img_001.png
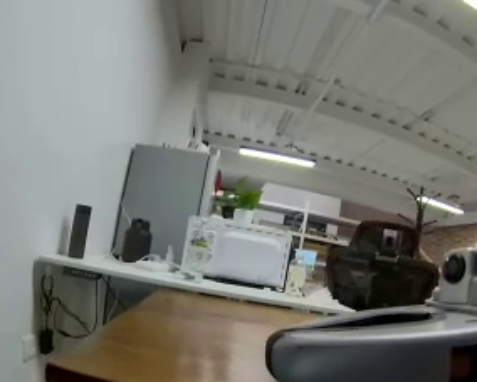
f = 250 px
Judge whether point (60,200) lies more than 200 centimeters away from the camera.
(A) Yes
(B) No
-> (B)
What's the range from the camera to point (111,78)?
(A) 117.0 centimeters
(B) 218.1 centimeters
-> (A)
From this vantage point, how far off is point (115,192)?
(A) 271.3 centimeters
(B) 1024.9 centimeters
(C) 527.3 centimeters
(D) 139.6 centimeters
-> (D)
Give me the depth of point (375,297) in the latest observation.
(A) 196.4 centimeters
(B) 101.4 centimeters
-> (B)
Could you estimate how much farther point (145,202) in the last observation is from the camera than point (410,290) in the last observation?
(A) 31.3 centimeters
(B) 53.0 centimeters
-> (B)
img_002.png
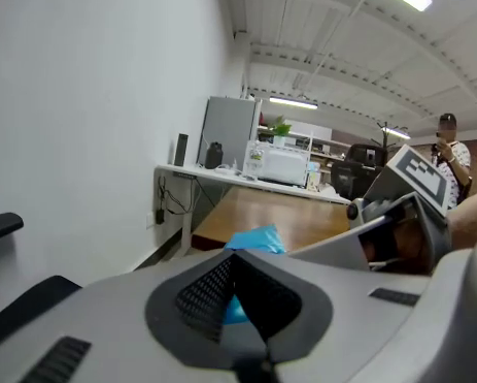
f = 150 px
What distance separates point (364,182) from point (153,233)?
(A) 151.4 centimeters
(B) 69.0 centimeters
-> (A)
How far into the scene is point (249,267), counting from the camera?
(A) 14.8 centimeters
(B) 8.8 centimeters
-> (B)
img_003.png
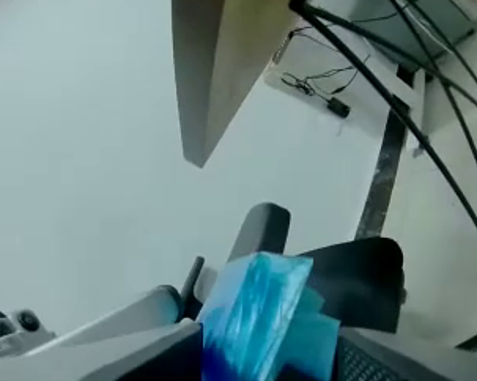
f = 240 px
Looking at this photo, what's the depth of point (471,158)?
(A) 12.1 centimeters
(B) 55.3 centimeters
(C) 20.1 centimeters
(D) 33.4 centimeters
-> (B)
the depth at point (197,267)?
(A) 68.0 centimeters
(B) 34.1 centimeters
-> (A)
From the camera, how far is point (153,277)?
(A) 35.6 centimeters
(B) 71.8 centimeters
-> (B)
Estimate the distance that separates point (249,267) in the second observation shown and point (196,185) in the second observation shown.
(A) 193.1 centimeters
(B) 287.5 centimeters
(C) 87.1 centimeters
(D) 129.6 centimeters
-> (D)
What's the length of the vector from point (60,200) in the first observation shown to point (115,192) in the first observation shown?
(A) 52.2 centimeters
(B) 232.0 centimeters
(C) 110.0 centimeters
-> (A)
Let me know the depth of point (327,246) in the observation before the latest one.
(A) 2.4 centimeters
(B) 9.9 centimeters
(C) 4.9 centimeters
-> (B)
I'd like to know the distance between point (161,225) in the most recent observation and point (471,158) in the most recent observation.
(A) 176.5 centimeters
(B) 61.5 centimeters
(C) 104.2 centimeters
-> (C)
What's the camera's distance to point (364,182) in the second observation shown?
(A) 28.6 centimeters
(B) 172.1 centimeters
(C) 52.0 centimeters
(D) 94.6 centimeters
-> (D)
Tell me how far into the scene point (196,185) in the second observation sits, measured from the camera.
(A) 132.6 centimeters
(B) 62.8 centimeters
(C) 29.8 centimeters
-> (A)
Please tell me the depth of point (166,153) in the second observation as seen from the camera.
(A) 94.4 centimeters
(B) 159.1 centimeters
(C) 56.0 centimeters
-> (A)
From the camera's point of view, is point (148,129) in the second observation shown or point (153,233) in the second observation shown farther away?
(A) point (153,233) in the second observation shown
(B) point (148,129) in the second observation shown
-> (A)
